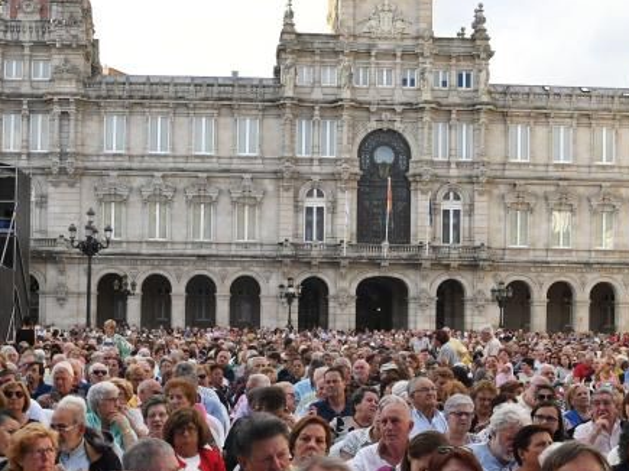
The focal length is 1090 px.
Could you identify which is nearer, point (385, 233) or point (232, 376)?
point (232, 376)

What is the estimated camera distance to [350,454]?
30.0 ft

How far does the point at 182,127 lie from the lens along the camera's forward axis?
182 feet

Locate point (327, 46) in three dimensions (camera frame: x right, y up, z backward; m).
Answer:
(0.61, 9.36, -55.42)

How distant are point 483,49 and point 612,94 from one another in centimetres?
721

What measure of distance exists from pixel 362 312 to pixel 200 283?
867cm

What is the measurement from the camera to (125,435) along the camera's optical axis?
931cm

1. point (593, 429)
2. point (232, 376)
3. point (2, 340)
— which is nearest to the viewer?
point (593, 429)

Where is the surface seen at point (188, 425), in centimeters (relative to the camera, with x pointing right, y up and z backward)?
(-94, -142, -804)

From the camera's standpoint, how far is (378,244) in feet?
181

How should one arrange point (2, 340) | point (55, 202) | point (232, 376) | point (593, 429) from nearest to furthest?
point (593, 429), point (232, 376), point (2, 340), point (55, 202)

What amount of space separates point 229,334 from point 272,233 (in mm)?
18633

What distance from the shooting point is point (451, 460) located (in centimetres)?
541

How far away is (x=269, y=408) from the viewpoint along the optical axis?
9.63 m

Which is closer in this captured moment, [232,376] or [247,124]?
[232,376]

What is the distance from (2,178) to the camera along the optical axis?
105 feet

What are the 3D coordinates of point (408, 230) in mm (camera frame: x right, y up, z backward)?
(4727, 228, -55820)

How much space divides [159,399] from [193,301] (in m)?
46.6

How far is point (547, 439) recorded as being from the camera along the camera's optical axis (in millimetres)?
6876

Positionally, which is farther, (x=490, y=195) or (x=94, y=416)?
(x=490, y=195)

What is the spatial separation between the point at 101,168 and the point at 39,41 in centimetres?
695

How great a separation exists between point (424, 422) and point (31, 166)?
46.4 meters

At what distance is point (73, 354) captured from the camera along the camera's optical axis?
16.0 m
